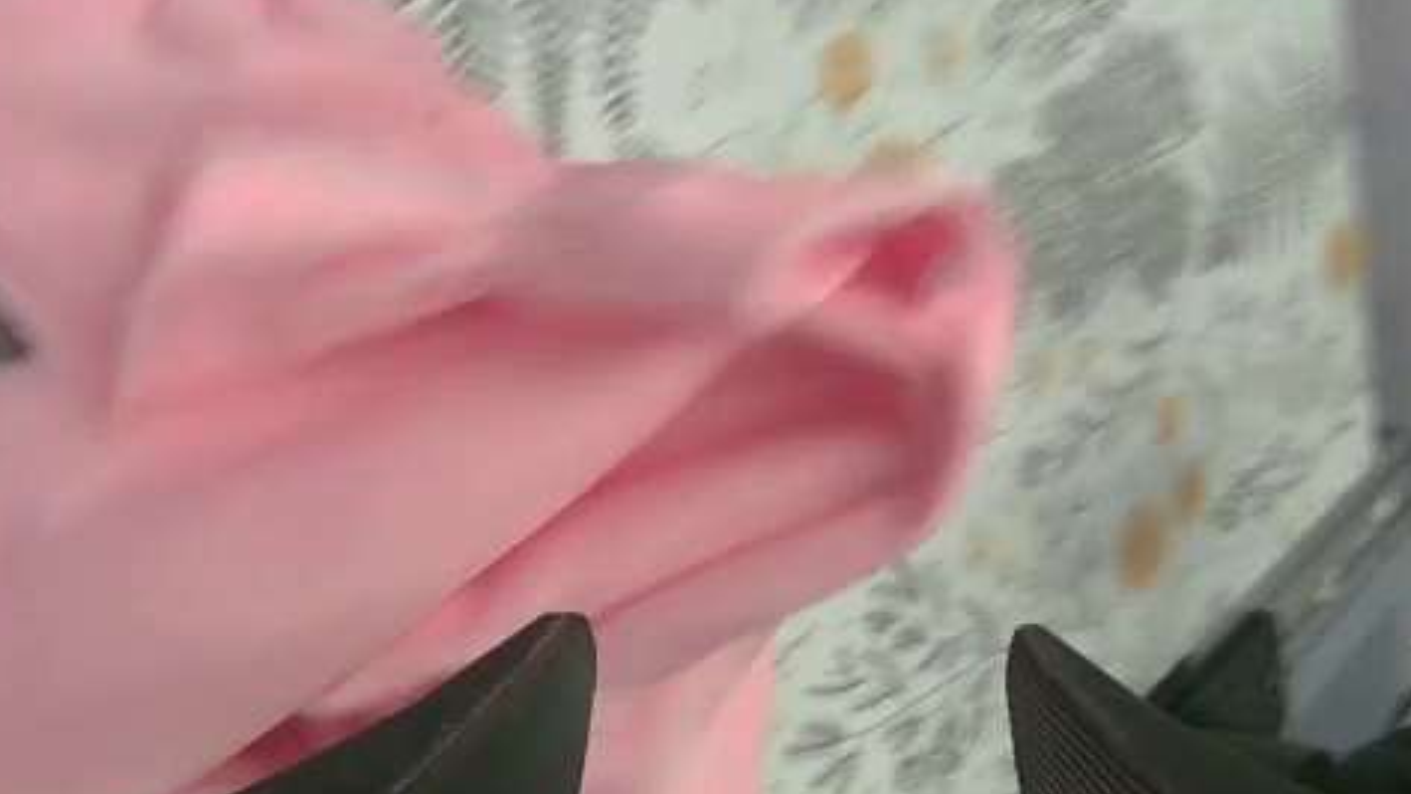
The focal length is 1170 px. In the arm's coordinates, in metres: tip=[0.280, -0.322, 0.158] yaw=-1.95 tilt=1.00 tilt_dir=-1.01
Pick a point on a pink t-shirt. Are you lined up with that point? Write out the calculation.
Pink t-shirt: pixel (407, 401)
Spot straight below the gripper: (501, 565)
Gap right in the image ≈ -0.014 m
Gap up in the image ≈ 0.029 m
Image right, in the arm's axes = (cos(yaw), sin(yaw)) = (cos(-1.95), sin(-1.95)) = (-0.370, -0.929)
Image up, in the arm's axes = (-sin(yaw), cos(yaw)) = (0.929, -0.370)
Move = gap right × image right + gap up × image up = -0.014 × (-0.370, -0.929) + 0.029 × (0.929, -0.370) = (0.032, 0.002) m
Goal = tip + move = (0.280, -0.322) + (0.032, 0.002) = (0.312, -0.320) m
Distance to move = √(0.032² + 0.002²) = 0.032 m
Lined up (within 0.02 m)? 0.032 ≥ 0.02, so no
